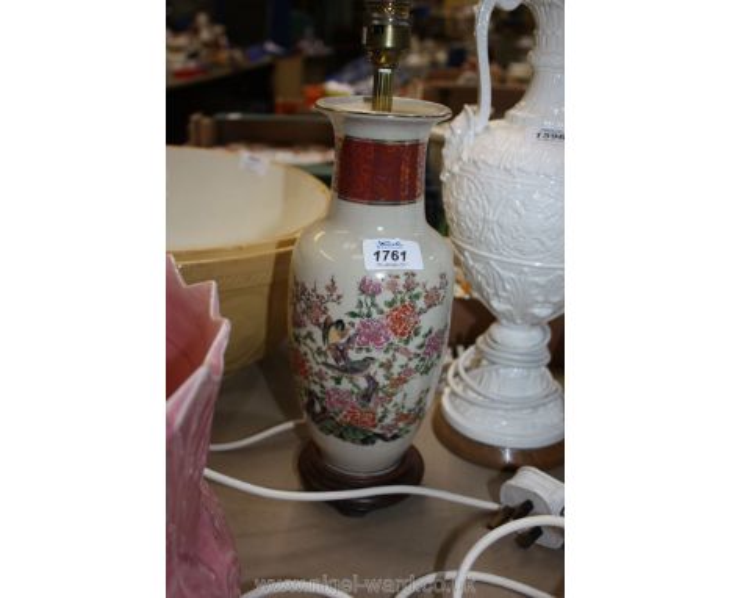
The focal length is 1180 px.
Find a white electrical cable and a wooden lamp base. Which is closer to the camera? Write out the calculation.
White electrical cable: at (344, 493), depth ≈ 77.2 cm
Wooden lamp base: at (495, 451), depth ≈ 85.6 cm
Depths: 77.2 < 85.6
Answer: white electrical cable
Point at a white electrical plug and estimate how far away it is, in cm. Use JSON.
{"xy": [538, 500], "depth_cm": 76.5}
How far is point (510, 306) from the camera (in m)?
0.832
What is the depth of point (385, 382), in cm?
74.4
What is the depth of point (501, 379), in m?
0.871
